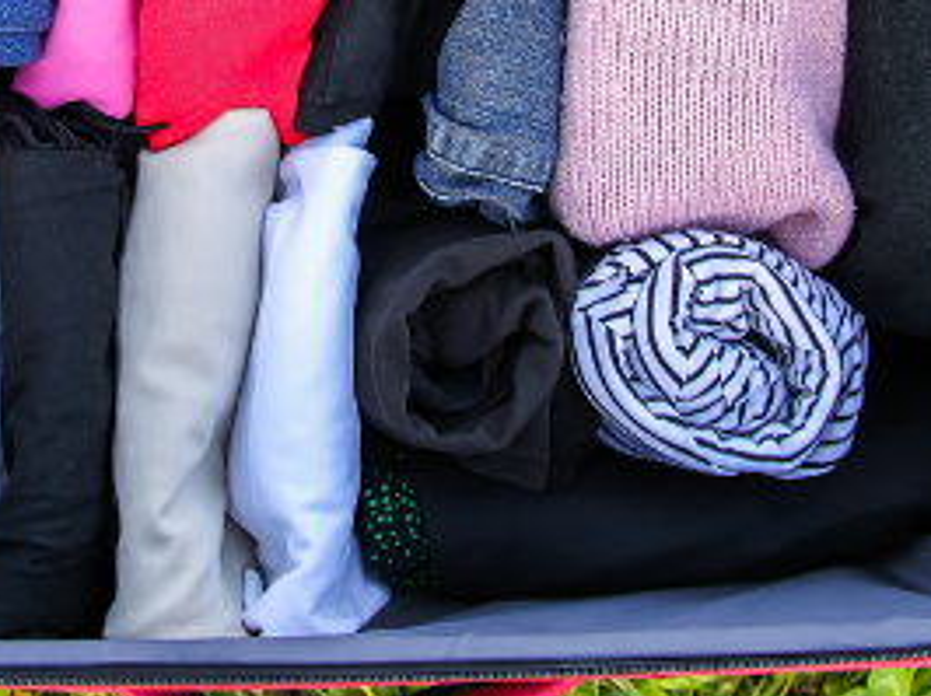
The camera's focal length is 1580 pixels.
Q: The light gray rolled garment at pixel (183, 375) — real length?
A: 20.0 centimetres.
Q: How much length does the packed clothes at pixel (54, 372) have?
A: 20.2 centimetres.
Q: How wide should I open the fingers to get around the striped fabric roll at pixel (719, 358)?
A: 12.0 centimetres.
